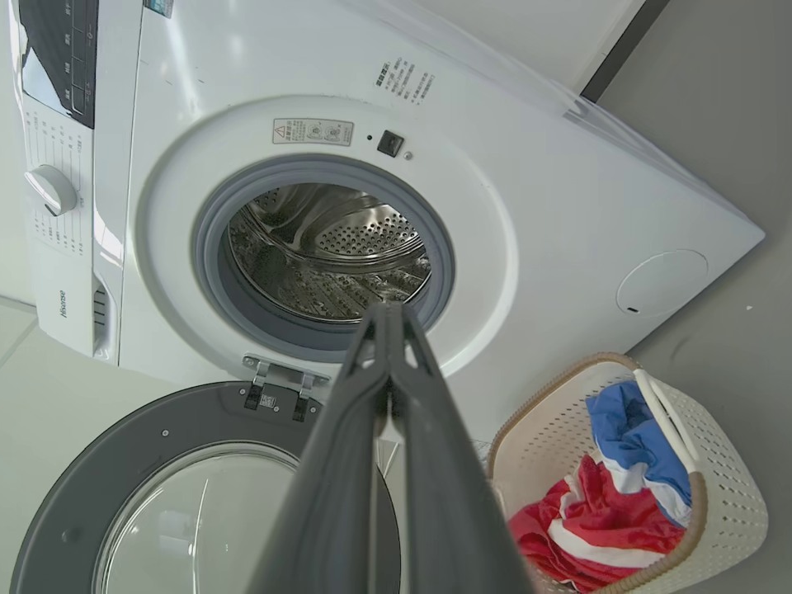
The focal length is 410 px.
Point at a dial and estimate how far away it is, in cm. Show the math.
Position in the image: (51, 190)
Edges: (38, 166), (61, 213)
Size in the image = √((61 - 38)² + (213 - 166)²) = 52 px
Real size ≈ 5.3 cm
Depth = focal length × real size / size in the image = 410 × 5.3 / 52 = 41.8 cm
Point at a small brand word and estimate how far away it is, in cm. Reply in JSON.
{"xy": [63, 304], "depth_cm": 57.4}
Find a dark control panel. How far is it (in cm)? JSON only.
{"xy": [56, 49], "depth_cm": 36.0}
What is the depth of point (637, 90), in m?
0.795
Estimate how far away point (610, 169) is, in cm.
41.4
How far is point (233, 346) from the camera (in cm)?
63.7
